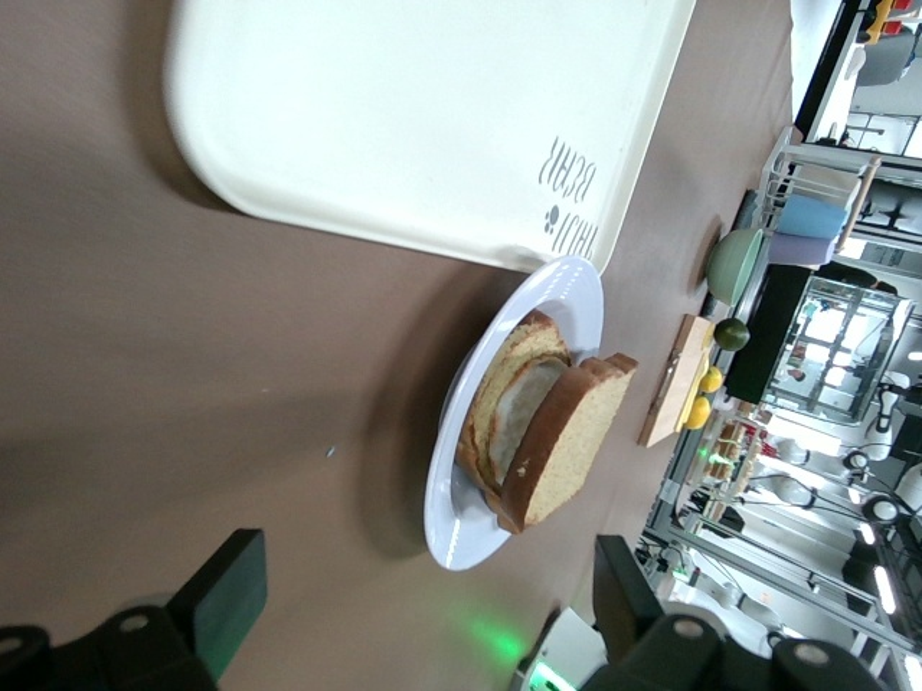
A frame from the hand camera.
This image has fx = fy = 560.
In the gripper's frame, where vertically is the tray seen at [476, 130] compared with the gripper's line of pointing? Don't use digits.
Up six inches
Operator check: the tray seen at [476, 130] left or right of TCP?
Right
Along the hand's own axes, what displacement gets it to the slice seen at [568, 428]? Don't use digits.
Right three inches, then up zero inches, then forward six inches
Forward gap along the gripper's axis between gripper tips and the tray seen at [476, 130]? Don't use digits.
Five inches
